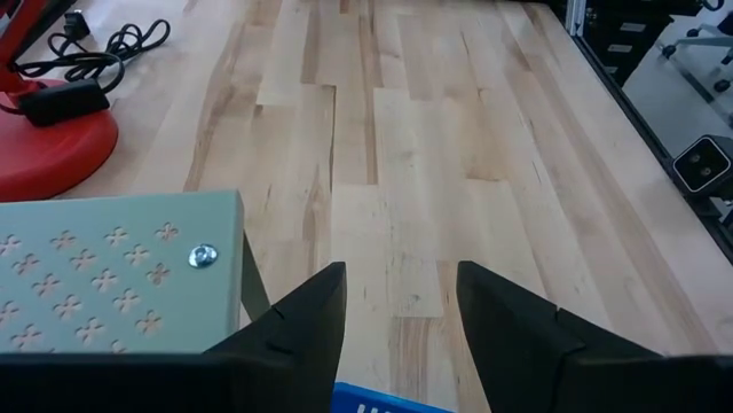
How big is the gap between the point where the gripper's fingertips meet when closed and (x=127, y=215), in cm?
9.9

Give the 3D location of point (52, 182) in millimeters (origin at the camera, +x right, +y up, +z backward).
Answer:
(-263, 23, -304)

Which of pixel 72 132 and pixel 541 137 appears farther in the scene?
pixel 541 137

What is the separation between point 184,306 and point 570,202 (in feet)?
1.167

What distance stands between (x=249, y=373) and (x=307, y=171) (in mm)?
323

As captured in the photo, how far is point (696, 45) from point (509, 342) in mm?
3645

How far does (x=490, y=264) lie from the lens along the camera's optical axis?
309 millimetres

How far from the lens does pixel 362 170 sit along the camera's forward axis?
36.2cm

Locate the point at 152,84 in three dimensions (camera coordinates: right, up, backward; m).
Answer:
(-0.244, 0.142, -0.414)

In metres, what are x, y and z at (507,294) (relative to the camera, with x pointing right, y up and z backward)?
(0.031, -0.019, -0.082)

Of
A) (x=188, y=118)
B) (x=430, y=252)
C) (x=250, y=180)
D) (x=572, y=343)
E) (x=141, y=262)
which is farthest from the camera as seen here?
(x=188, y=118)

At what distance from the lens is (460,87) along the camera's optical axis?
466 mm

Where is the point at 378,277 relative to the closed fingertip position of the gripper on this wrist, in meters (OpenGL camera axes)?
(-0.003, -0.034, -0.183)

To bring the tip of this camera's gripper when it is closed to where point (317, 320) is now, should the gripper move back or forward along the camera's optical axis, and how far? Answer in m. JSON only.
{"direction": "back", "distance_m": 0.040}

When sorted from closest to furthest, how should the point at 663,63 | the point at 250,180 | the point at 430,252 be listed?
the point at 430,252 < the point at 250,180 < the point at 663,63

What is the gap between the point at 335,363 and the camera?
88 mm

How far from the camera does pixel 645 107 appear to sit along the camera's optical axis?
2115 mm

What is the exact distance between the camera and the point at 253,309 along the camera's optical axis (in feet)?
0.648

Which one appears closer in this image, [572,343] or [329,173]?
[572,343]

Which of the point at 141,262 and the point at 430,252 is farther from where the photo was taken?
the point at 430,252

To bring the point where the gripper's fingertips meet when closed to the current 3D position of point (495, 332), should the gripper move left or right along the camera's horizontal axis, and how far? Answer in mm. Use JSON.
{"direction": "right", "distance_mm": 18}

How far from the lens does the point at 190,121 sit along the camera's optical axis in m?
0.383

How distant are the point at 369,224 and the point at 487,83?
279mm

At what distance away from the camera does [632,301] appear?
300mm

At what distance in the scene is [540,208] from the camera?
35.2 centimetres

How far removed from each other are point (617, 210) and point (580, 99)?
0.185 metres

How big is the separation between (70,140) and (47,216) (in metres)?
0.249
